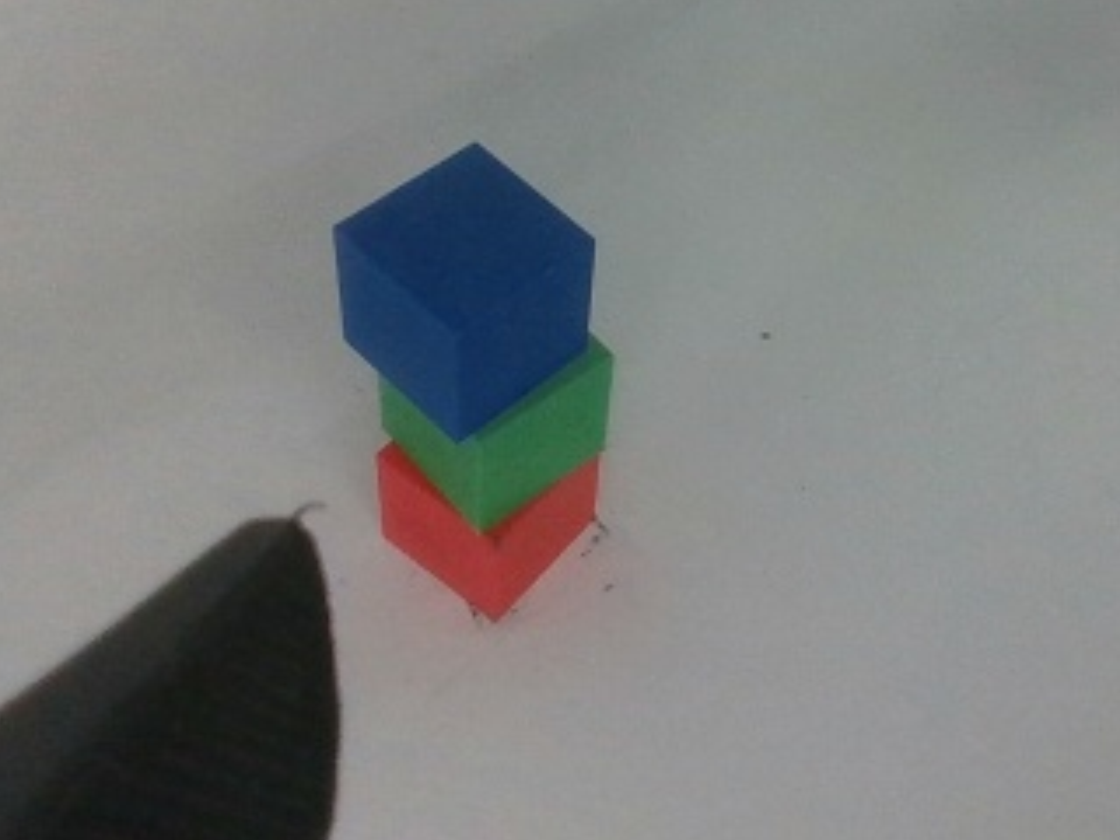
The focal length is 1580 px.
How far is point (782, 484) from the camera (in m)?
0.567
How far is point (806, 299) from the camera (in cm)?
62.5
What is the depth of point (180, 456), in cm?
54.9
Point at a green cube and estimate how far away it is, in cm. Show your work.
Location: (495, 470)
Edge pixels: (416, 460), (608, 421)
Apparent size = √((608 - 416)² + (460 - 421)²) = 196 px
Actual size ≈ 5.8 cm
Depth = focal length × actual size / apparent size = 1580 × 5.8 / 196 = 46.8 cm
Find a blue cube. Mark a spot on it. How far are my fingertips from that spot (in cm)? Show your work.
Where the fingertips would meet: pixel (814, 626), depth ≈ 11.9 cm
Blue cube: pixel (463, 260), depth ≈ 41.3 cm
Forward = object depth - fingertip depth = 41.3 - 11.9 = 29.4 cm
Right of the fingertips ≈ -8.2 cm
Down from the fingertips ≈ -1.9 cm
Total distance = √(forward² + right² + down²) = √(29.4² + (-8.2)² + (-1.9)²) = 30.6 cm
